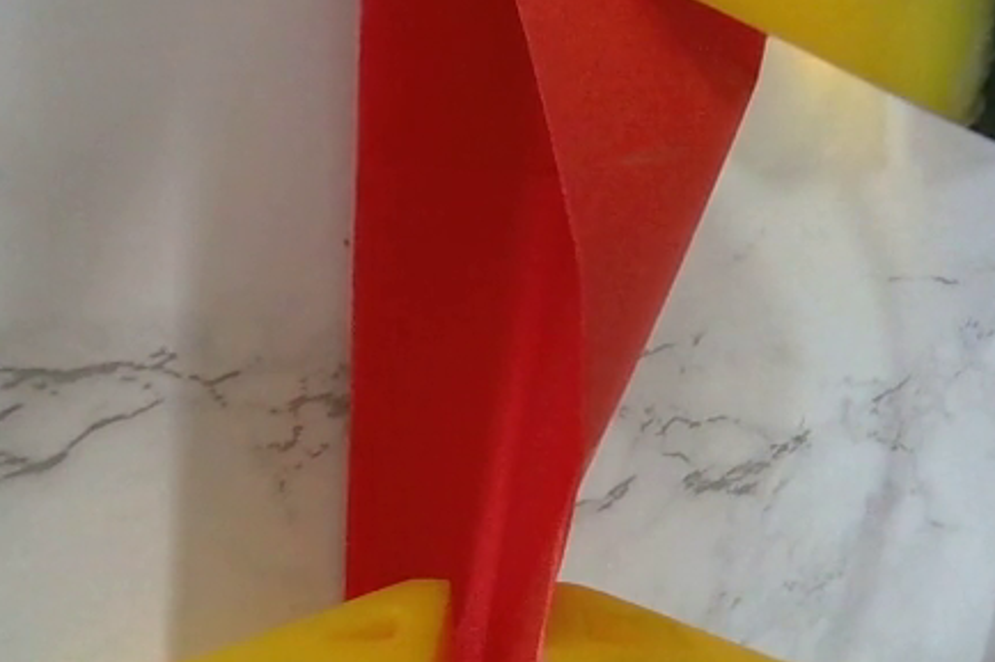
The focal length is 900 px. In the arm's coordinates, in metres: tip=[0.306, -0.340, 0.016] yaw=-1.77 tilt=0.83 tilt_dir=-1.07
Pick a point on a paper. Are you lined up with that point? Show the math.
Paper: at (489, 259)
Going straight down, the gripper lands at: (489, 626)
Error right in the image ≈ -0.001 m
Error up in the image ≈ 0.039 m
Image right, in the arm's axes = (cos(yaw), sin(yaw)) = (cos(-1.77), sin(-1.77)) = (-0.198, -0.980)
Image up, in the arm's axes = (-sin(yaw), cos(yaw)) = (0.980, -0.198)
Move = error right × image right + error up × image up = -0.001 × (-0.198, -0.980) + 0.039 × (0.980, -0.198) = (0.038, -0.007) m
New position = tip + move = (0.306, -0.340) + (0.038, -0.007) = (0.344, -0.347) m
Length of the move = √(0.038² + (-0.007)²) = 0.039 m
Lined up (within 0.02 m)? 0.039 ≥ 0.02, so no
